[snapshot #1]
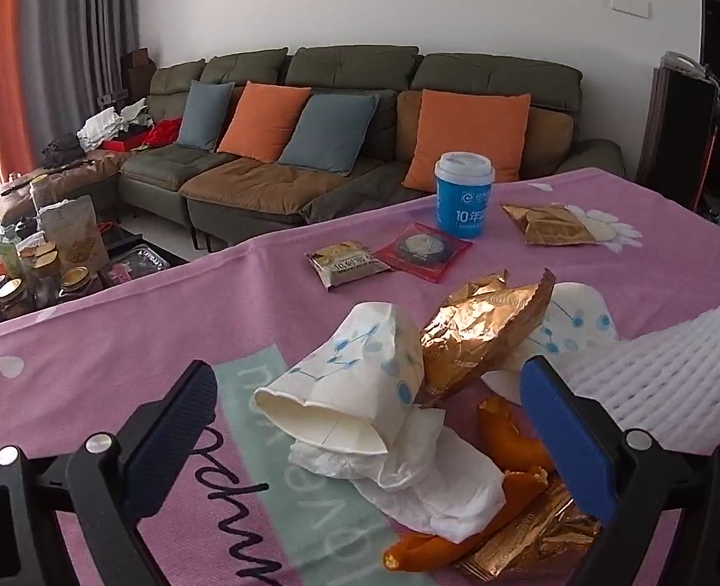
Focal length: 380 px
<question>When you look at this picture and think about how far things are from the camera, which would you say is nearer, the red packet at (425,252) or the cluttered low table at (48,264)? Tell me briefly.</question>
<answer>the red packet</answer>
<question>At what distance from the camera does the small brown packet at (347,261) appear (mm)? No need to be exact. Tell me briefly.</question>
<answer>Its depth is about 310 mm.</answer>
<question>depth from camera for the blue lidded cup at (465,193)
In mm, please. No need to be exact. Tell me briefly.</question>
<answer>338 mm.</answer>
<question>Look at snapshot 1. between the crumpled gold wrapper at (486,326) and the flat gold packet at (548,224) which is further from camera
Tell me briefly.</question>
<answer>Probably the flat gold packet.</answer>
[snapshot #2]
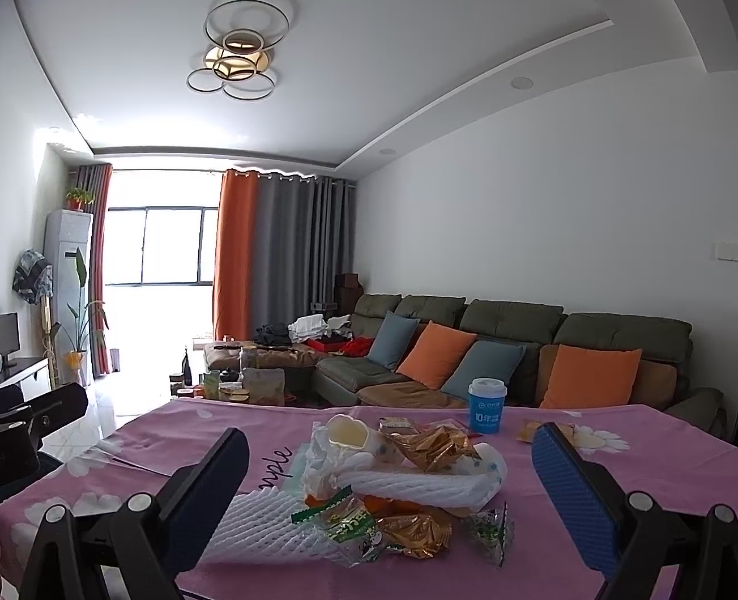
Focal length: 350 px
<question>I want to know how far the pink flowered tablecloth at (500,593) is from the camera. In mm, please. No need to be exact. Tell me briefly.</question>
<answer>Looks like 164 mm.</answer>
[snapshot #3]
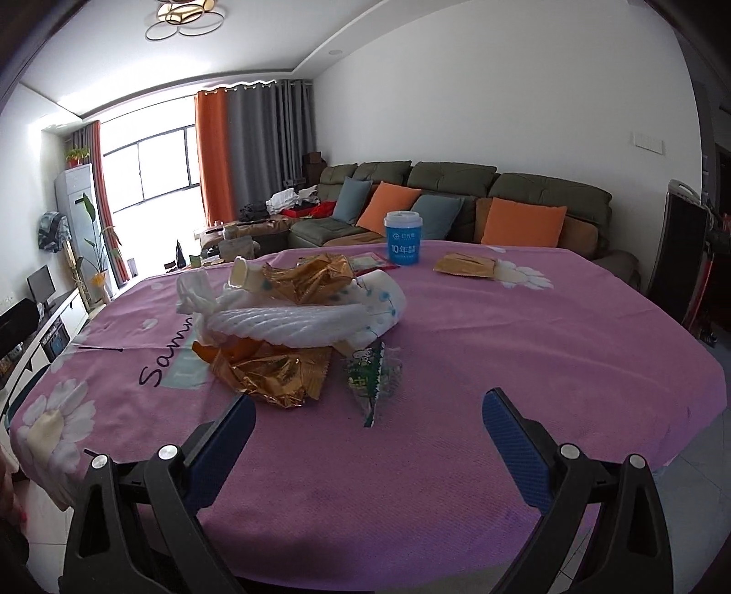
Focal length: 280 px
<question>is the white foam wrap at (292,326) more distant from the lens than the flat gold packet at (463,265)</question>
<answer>No.</answer>
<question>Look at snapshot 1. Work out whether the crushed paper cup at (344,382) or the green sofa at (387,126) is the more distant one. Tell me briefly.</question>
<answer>The green sofa sits farther back.</answer>
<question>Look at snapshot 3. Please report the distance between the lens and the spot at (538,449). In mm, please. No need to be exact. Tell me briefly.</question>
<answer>Estimated at 64 mm.</answer>
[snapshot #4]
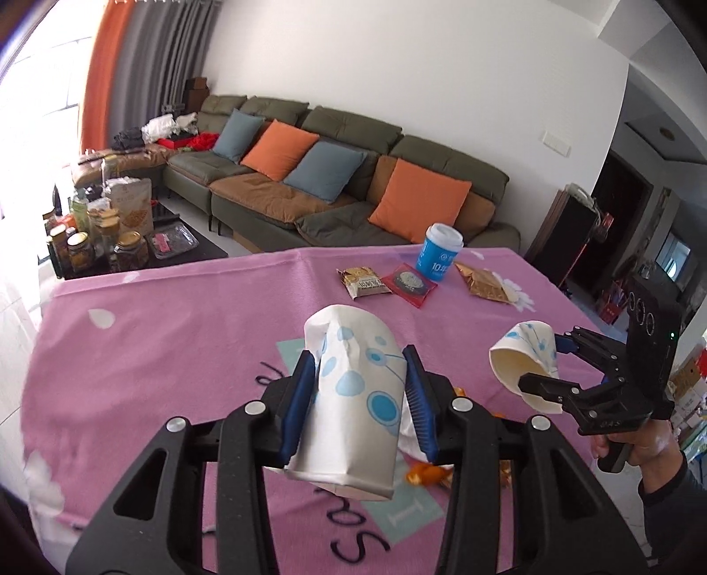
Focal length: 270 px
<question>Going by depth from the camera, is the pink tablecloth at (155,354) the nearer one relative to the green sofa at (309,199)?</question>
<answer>Yes.</answer>
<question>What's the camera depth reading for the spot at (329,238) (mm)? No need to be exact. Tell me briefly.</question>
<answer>1136 mm.</answer>
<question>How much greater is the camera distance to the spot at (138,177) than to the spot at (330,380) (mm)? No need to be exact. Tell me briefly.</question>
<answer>The spot at (138,177) is farther by 1372 mm.</answer>
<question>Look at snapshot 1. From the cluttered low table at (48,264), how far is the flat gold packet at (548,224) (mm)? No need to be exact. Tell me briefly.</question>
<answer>Somewhere around 992 mm.</answer>
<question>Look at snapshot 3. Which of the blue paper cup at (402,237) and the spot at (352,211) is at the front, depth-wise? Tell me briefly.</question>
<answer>Pretty sure it's the blue paper cup at (402,237).</answer>
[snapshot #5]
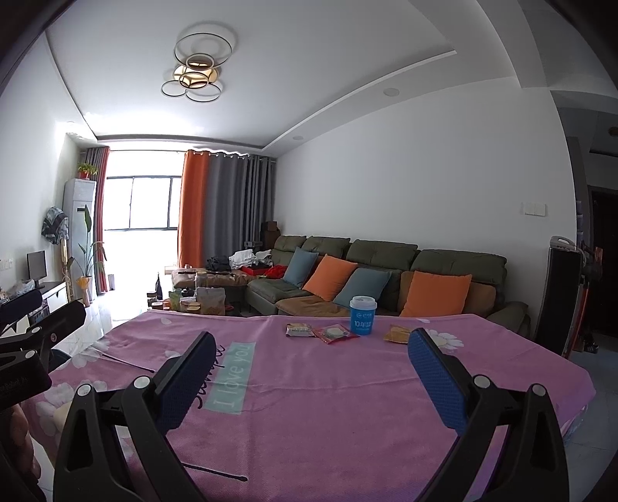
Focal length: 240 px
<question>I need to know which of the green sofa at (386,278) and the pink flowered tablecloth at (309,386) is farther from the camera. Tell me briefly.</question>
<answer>Farther: the green sofa</answer>
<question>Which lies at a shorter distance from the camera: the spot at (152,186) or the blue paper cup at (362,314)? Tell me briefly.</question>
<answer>Should be the blue paper cup at (362,314).</answer>
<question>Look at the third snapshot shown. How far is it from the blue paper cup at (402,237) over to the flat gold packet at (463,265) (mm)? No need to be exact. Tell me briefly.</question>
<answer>Approximately 99 mm.</answer>
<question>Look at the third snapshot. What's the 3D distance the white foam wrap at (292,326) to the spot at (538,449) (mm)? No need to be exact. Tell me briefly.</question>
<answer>My estimate is 140 mm.</answer>
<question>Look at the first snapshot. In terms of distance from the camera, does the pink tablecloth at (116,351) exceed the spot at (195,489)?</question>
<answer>Yes.</answer>
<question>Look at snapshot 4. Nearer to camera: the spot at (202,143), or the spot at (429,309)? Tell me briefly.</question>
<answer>The closer one is the spot at (429,309).</answer>
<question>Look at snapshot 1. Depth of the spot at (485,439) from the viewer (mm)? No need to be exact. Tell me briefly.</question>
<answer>It's 174 mm away.</answer>
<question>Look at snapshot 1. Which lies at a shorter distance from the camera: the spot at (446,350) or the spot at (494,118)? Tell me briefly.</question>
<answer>The spot at (446,350) is closer to the camera.</answer>
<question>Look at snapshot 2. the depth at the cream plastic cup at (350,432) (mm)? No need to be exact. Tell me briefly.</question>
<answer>337 mm, roughly.</answer>
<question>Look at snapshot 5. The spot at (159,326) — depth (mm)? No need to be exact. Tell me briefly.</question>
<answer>The camera is 431 mm from the spot at (159,326).</answer>
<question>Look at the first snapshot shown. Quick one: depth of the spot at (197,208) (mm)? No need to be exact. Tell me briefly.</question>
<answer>Around 1508 mm.</answer>
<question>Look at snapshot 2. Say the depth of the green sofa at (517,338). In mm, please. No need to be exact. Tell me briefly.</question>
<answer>The depth is 1776 mm.</answer>
